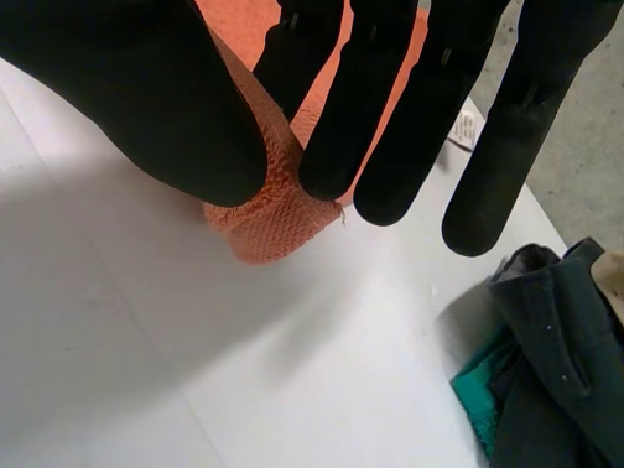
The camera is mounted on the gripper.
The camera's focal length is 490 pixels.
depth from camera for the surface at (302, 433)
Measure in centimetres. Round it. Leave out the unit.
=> 17
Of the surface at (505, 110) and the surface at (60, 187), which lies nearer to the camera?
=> surface at (505, 110)
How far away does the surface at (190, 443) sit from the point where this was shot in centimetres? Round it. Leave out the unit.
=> 14
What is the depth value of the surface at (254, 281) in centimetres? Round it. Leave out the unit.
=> 19
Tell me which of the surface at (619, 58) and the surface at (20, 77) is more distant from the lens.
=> surface at (619, 58)
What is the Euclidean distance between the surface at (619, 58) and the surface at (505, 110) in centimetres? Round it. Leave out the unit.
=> 48
